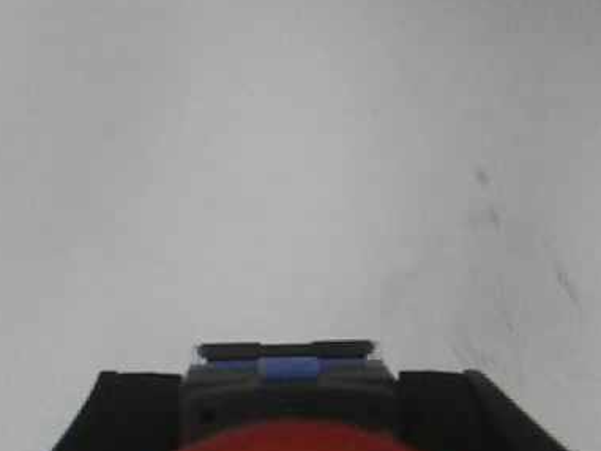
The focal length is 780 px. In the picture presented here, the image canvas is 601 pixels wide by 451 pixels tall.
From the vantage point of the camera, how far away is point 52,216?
285mm

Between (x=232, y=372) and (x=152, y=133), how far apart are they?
0.21 meters

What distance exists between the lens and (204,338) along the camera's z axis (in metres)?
0.28

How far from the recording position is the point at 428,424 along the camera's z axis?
0.351 ft

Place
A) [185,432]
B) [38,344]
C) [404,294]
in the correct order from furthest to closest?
[404,294] → [38,344] → [185,432]

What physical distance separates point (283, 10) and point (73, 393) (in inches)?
7.14

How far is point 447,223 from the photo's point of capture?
0.31 m

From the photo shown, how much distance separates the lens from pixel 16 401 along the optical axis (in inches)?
10.22

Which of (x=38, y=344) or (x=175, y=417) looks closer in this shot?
(x=175, y=417)

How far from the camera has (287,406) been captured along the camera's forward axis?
106 mm

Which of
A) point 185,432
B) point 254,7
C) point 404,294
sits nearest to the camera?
point 185,432

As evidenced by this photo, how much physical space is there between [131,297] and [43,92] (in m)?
0.09

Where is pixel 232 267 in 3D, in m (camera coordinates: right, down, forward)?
(-0.025, 0.016, 0.290)

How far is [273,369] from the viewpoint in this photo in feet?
0.37

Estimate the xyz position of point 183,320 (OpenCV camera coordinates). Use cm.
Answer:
(-4.2, 3.4, 28.0)

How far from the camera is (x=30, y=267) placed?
0.28 meters

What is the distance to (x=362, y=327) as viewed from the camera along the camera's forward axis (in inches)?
11.47

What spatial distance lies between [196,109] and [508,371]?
15.8 centimetres

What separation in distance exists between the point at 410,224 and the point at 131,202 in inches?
4.26

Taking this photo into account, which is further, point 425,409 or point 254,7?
point 254,7

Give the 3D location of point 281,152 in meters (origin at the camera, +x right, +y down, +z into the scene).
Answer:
(-0.008, -0.029, 0.310)

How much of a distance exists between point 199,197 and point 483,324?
0.12 metres

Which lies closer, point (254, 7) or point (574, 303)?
point (574, 303)
